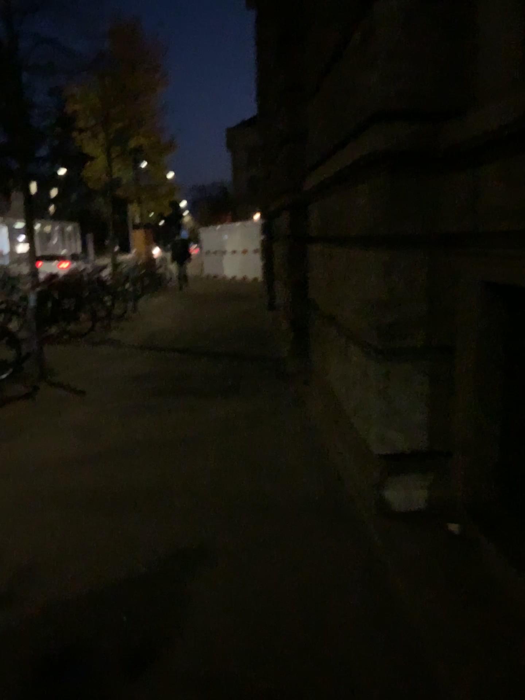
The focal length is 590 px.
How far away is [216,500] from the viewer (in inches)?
121

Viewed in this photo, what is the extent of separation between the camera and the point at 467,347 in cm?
255

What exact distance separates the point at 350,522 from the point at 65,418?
9.27ft

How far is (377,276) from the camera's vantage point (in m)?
2.69

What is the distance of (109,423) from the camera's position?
4520 millimetres

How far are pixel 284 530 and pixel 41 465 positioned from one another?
1.83 m

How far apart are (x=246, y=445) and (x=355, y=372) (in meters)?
1.17

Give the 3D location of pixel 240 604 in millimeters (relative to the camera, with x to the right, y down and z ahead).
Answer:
(-78, 983, 2201)

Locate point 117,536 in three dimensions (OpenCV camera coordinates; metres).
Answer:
(-0.68, 0.91, 2.76)

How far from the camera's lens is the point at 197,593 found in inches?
89.8

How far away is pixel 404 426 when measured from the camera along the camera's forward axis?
2.73 m

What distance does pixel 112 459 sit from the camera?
3756mm

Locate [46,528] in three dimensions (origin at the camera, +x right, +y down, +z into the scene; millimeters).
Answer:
(-1062, 916, 2898)

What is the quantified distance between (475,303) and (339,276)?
34.1 inches

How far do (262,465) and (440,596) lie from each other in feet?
5.08

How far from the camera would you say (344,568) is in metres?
2.38

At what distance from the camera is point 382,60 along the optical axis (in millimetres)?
2471
